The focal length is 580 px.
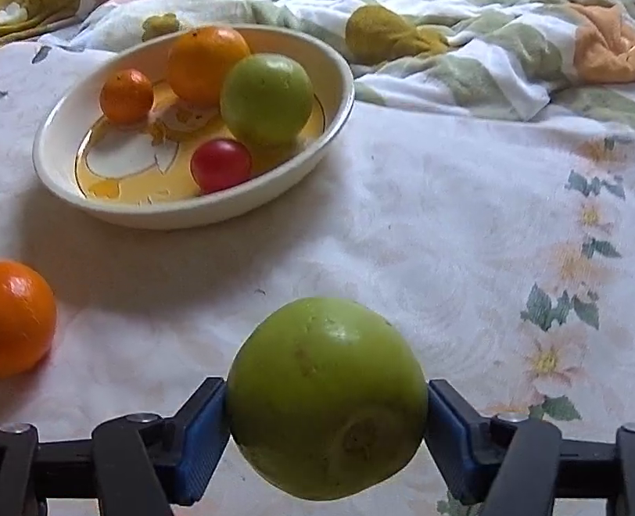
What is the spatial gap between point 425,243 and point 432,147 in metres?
0.08

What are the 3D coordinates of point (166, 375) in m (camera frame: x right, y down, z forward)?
(-0.065, 0.051, 0.244)

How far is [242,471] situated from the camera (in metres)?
0.21

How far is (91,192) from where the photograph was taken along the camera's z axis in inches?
12.56

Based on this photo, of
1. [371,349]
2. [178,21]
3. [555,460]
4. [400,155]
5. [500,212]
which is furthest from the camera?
[178,21]

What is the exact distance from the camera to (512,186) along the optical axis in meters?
0.30

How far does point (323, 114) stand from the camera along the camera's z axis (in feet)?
1.11

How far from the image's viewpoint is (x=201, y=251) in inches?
11.45

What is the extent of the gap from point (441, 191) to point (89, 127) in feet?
0.76

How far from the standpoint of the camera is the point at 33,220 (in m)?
0.32

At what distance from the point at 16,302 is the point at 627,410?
0.26 meters

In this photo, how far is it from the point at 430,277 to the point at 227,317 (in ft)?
0.31

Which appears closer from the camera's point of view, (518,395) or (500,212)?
(518,395)

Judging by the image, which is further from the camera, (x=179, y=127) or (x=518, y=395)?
(x=179, y=127)

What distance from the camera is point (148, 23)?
0.81 m

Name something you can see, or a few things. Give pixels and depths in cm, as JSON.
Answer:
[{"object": "bed", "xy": [470, 208], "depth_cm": 29.5}]

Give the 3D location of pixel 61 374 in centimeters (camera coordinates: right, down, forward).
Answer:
(-11.7, 5.4, 24.6)

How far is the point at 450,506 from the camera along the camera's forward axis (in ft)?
0.64
